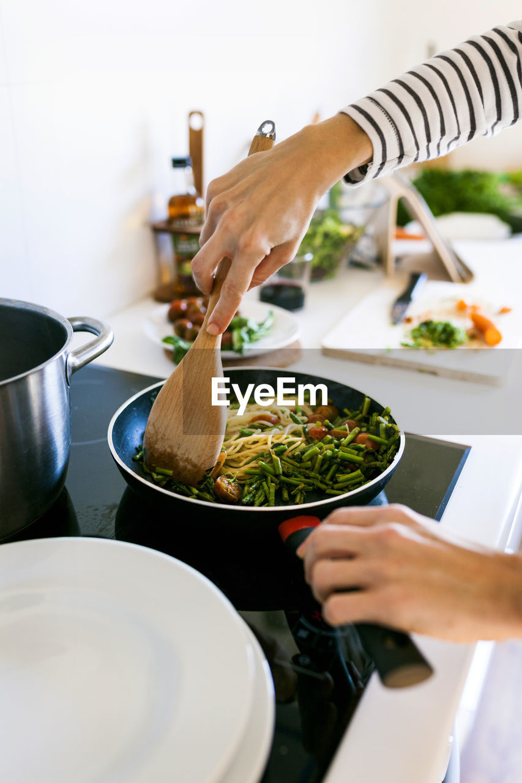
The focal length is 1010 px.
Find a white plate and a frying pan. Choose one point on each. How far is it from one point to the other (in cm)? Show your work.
White plate: pixel (247, 309), depth ~ 136.5 cm
Frying pan: pixel (265, 520), depth ~ 85.2 cm
Gap across the image ~ 22.0 cm
Depth gap = 136.5 - 85.2 = 51.3 cm
Total distance = sqrt(gap across the image**2 + depth gap**2) = sqrt(22.0**2 + 51.3**2) = 55.8 cm
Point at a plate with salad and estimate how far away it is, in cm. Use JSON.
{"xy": [236, 338], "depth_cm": 123.7}
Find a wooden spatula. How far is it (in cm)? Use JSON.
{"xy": [190, 390], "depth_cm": 94.9}
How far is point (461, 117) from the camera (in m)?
1.033
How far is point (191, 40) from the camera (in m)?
1.414
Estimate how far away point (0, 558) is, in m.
0.816
